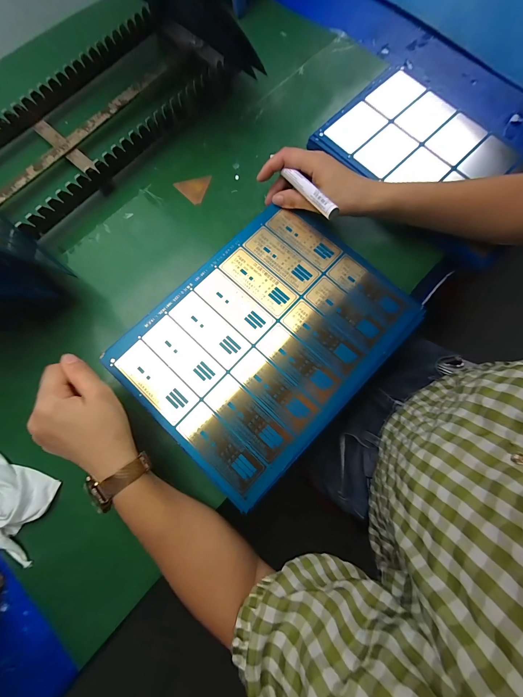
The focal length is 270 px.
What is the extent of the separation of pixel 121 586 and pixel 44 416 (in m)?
0.207

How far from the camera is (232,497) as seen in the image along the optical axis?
0.268m

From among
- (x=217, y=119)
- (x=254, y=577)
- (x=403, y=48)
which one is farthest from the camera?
(x=403, y=48)

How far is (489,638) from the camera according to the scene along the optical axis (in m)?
0.141

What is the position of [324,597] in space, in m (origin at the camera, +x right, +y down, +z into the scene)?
(0.049, 0.192, 0.205)

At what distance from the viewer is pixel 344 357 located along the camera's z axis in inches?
11.94

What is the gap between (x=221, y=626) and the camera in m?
0.242

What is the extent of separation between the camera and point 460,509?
0.601 feet

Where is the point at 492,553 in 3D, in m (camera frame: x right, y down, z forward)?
(0.137, 0.122, 0.158)

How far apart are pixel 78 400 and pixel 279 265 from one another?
252 mm

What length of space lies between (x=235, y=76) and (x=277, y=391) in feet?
1.548

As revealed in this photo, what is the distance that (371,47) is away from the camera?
442 mm

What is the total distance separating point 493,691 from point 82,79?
2.356ft

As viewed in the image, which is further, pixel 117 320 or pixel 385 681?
pixel 117 320

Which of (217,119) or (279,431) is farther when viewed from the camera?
(217,119)

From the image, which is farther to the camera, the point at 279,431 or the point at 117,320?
the point at 117,320

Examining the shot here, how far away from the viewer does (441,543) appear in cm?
18.1

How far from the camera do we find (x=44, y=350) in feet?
1.090

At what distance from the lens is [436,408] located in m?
0.295

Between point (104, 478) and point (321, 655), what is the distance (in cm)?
20.5

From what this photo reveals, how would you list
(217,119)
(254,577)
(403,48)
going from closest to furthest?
(254,577)
(217,119)
(403,48)

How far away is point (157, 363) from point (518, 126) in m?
0.639

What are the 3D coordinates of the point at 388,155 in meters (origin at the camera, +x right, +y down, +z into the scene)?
(0.207, -0.314, 0.432)
